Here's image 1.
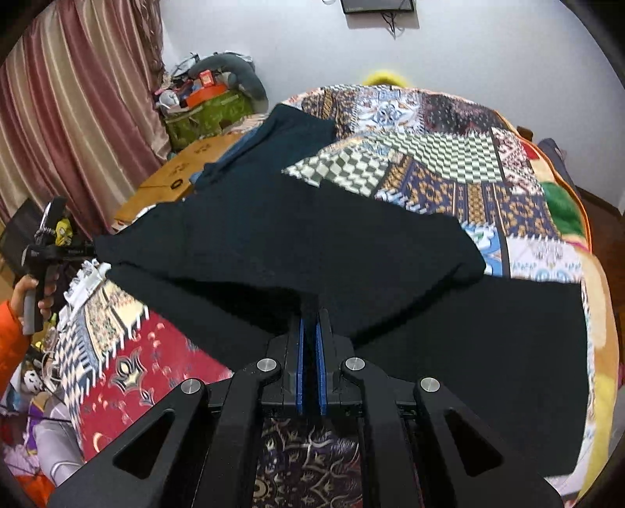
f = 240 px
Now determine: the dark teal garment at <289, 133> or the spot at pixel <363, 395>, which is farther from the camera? dark teal garment at <289, 133>
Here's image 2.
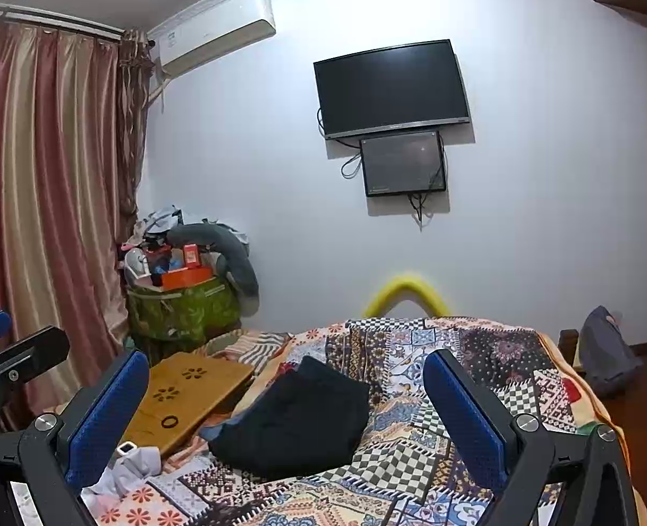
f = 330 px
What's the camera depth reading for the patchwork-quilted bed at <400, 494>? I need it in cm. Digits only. 37.6
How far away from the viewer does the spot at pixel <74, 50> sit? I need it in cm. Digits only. 135.3
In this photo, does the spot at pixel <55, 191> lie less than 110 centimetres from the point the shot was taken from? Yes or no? no
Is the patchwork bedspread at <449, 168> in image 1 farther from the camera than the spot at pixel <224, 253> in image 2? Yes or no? no
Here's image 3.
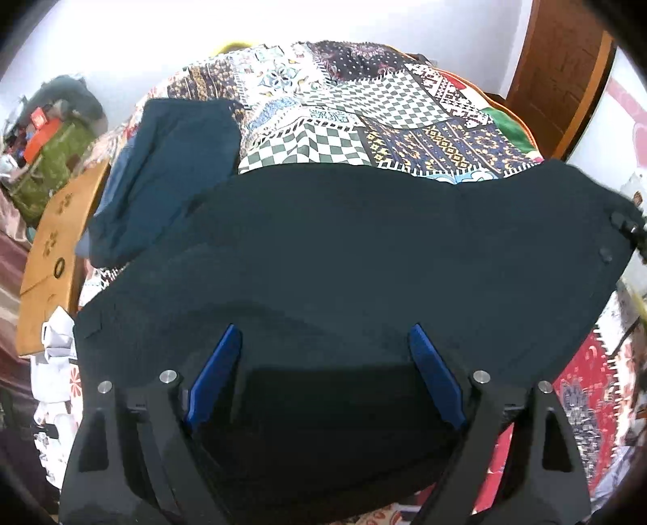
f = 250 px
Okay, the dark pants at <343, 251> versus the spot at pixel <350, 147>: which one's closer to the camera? dark pants at <343, 251>
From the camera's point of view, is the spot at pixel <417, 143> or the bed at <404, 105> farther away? bed at <404, 105>
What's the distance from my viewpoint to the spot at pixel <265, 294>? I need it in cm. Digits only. 13.7
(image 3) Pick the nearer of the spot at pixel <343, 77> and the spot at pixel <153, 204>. spot at pixel <153, 204>
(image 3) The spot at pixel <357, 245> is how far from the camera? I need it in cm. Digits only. 15.2
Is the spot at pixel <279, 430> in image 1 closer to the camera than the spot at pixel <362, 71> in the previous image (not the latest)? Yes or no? yes
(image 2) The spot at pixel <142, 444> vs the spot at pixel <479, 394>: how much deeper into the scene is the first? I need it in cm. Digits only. 50.2
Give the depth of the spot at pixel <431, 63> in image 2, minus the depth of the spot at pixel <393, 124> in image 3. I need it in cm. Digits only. 96.3
